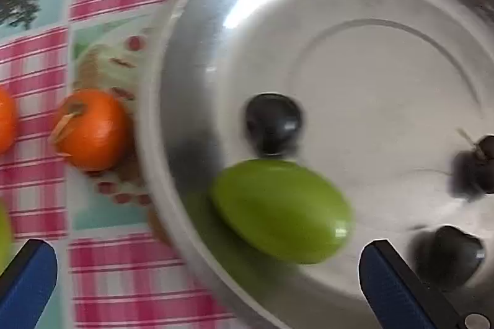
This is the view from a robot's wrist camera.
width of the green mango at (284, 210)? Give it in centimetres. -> 3.5 cm.
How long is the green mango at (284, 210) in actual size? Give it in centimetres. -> 5.5 cm.
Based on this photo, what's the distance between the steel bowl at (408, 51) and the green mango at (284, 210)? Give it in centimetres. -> 11.9 cm.
